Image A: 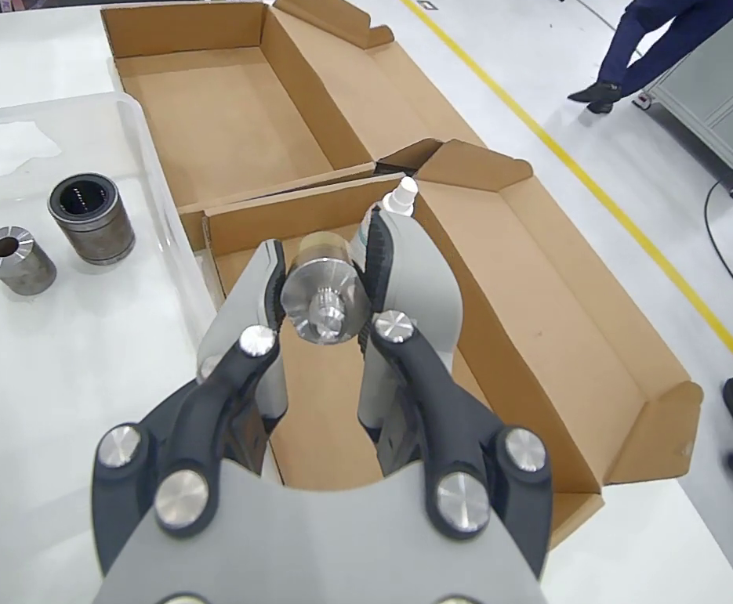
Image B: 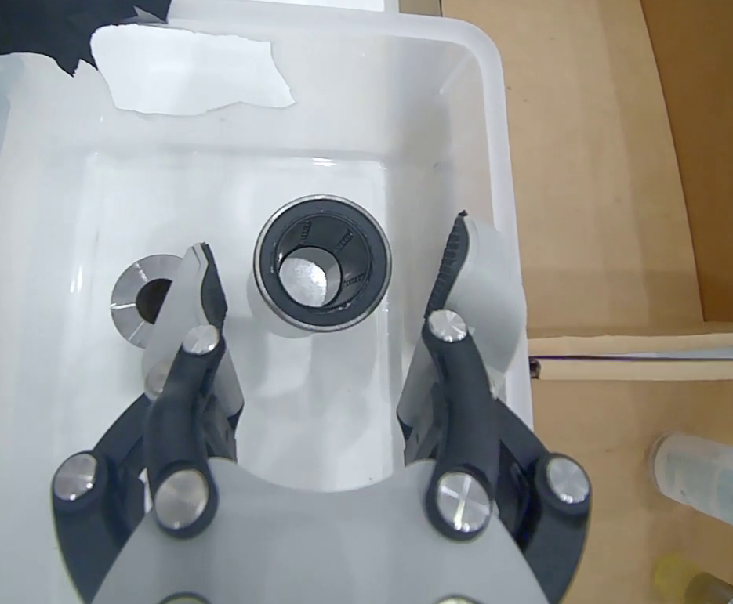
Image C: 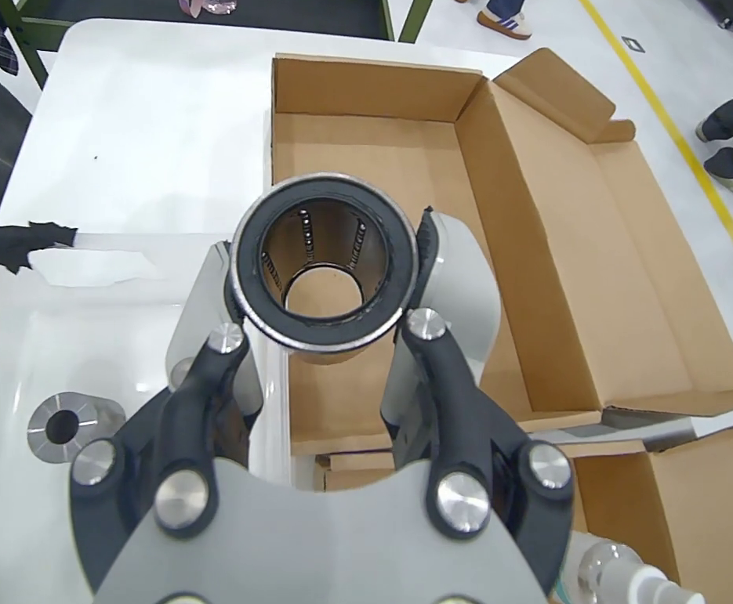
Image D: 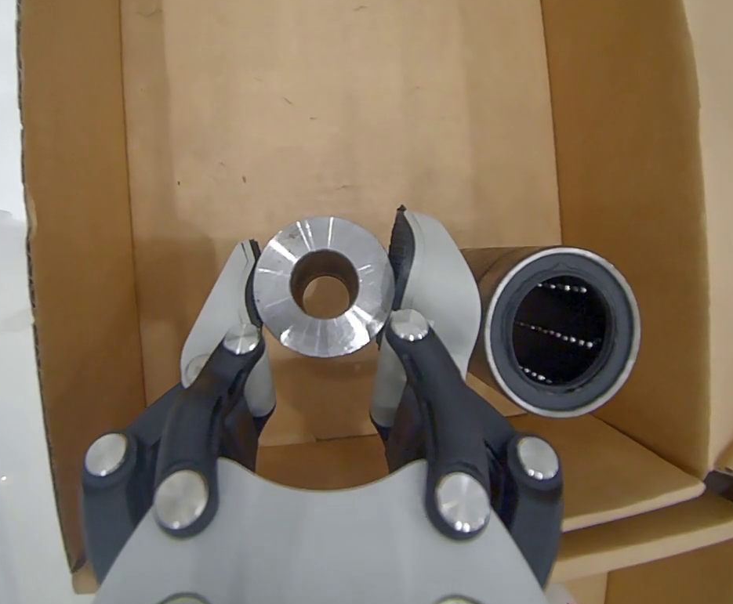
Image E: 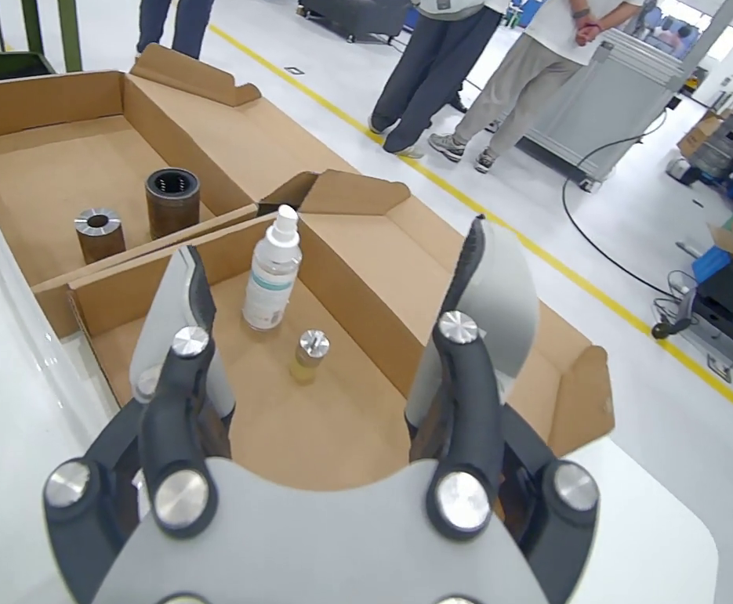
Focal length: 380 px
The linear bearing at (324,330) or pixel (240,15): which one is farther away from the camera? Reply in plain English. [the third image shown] Ranking the linear bearing at (324,330) and pixel (240,15) by depth, the farther comes out as pixel (240,15).
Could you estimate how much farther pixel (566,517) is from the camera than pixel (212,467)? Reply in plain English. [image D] The difference in camera distance, pixel (566,517) minus pixel (212,467), is 0.064 meters.
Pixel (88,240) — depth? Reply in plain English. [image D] Looking through the camera, pixel (88,240) is about 0.120 meters away.
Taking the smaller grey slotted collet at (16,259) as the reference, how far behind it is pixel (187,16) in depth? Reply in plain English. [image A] The depth of pixel (187,16) minus the depth of the smaller grey slotted collet at (16,259) comes out to 0.153 meters.
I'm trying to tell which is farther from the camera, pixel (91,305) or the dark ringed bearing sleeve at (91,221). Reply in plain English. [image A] Of the two, pixel (91,305) and the dark ringed bearing sleeve at (91,221), the farther is pixel (91,305).
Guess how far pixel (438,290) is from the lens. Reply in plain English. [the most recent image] Looking through the camera, pixel (438,290) is about 0.444 meters away.
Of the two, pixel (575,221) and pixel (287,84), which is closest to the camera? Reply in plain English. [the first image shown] Comparing pixel (575,221) and pixel (287,84), the smaller distance from the camera belongs to pixel (287,84).
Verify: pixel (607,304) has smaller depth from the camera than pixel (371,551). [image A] No.
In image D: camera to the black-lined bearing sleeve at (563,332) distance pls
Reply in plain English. The estimated depth of the black-lined bearing sleeve at (563,332) from the camera is 0.132 meters.
